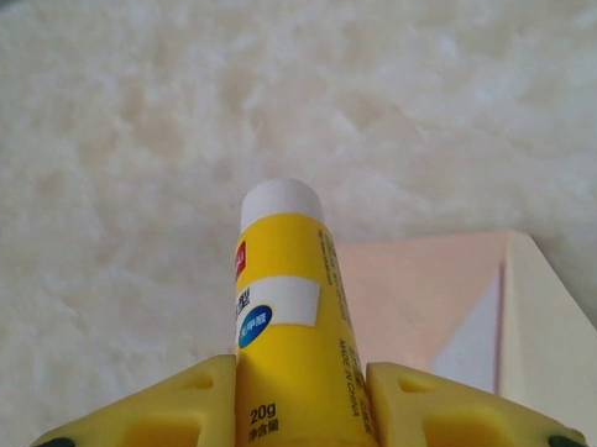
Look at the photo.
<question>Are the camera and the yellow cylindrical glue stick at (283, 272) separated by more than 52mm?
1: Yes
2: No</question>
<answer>1</answer>
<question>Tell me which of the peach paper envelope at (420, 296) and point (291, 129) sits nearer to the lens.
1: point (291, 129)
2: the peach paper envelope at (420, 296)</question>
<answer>2</answer>
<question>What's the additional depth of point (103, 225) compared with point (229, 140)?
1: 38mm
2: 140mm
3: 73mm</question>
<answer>3</answer>
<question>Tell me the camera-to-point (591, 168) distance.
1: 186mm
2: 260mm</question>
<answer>2</answer>
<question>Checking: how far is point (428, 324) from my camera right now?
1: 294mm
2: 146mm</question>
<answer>1</answer>
